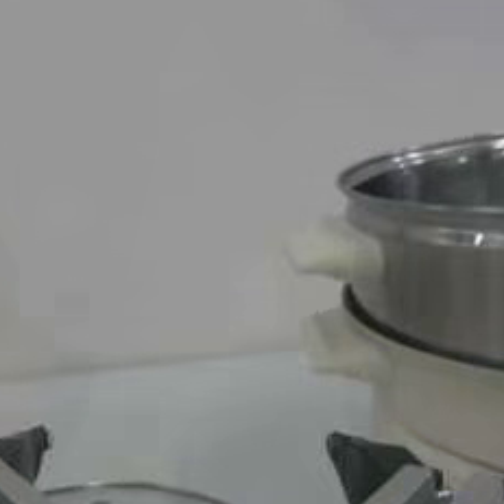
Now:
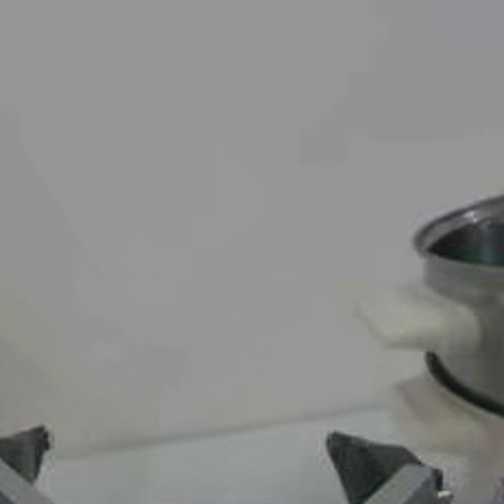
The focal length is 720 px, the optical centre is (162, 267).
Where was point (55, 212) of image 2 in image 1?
[8, 137]
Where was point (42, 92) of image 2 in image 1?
[0, 14]
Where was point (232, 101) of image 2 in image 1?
[189, 36]
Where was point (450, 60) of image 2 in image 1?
[405, 9]
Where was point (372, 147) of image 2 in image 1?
[322, 91]
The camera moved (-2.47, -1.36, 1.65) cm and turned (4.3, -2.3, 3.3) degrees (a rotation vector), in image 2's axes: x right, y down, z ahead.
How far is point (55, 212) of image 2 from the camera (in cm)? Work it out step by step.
Same point in image 1: (8, 137)
Lens distortion: small
Corrected for the turn = (8, 137) rotated by (-4.3, 2.3, -3.3) degrees = (34, 201)
Disparity in x = 34 - 55 = -21 px
Pixels from centre = 34 - 162 = -128 px
Depth = (focal length · move right - pixels from centre · move ahead) / disparity = (720 · (-2.47) - (-128) · 1.65) / (-21) = (-1778.4 - (-211.2)) / (-21) = -1567.2 / (-21) = 74.6 cm
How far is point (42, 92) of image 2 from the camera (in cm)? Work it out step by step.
Same point in image 1: (0, 14)
Lens distortion: small
Corrected for the turn = (0, 14) rotated by (-4.3, 2.3, -3.3) degrees = (21, 84)
Disparity in x = 21 - 42 = -21 px
Pixels from centre = 21 - 162 = -141 px
Depth = (focal length · move right - pixels from centre · move ahead) / disparity = (720 · (-2.47) - (-141) · 1.65) / (-21) = (-1778.4 - (-232.65)) / (-21) = -1545.75 / (-21) = 73.6 cm
